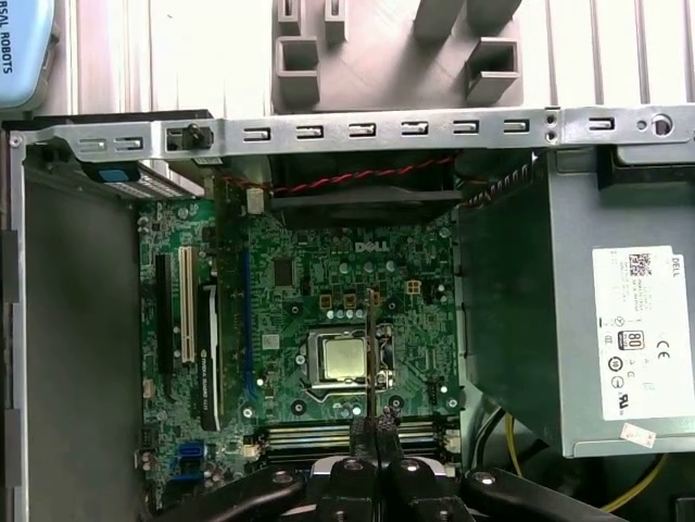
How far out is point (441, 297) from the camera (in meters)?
0.34

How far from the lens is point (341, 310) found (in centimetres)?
32.7

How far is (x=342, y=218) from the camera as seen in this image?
0.831ft

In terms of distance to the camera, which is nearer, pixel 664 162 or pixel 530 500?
pixel 530 500

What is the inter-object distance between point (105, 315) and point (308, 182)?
188 mm

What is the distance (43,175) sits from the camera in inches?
8.88

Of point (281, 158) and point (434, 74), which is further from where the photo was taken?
point (434, 74)

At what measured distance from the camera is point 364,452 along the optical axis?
127mm

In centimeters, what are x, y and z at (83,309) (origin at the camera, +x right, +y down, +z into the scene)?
(-16.3, 2.6, 26.5)

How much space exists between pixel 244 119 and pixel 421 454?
0.893 feet

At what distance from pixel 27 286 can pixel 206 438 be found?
0.574 ft

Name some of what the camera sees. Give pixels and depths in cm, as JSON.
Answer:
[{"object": "card", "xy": [212, 348], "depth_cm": 26.3}, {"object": "processor", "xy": [339, 360], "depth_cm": 32.8}]

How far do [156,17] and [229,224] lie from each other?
20.9cm

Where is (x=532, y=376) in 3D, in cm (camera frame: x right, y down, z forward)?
(9.7, 5.7, 22.3)

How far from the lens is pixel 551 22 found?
35.8cm

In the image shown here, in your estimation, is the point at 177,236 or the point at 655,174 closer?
the point at 655,174

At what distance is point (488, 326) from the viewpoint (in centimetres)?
29.0

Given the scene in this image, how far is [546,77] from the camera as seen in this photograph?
0.36m
